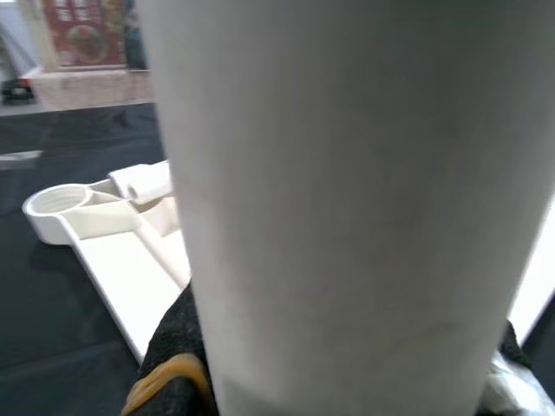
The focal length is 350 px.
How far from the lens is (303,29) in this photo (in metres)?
0.038

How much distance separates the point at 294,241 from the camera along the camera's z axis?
48mm

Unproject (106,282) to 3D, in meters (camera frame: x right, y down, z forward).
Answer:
(-0.124, 0.058, 0.252)

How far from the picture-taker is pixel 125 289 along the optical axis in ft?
0.820

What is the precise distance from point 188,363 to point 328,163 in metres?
0.044

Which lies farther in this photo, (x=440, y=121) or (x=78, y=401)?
(x=78, y=401)

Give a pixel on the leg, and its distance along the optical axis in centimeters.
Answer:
[346, 198], 4.5 centimeters

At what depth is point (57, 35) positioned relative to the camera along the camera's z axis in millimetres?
891

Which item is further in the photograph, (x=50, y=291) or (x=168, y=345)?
(x=50, y=291)

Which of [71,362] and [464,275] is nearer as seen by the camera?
[464,275]

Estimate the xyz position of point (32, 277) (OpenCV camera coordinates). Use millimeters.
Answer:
(-194, 59, 276)

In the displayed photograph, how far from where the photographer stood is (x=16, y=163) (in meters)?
0.454

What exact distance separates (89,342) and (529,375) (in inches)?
9.46

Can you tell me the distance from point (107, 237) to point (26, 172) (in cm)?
22.0

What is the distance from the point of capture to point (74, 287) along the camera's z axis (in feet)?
0.878

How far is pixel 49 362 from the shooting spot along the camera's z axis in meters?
0.214

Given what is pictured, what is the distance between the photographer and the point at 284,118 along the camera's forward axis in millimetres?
42

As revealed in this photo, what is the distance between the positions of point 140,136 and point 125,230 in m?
0.268
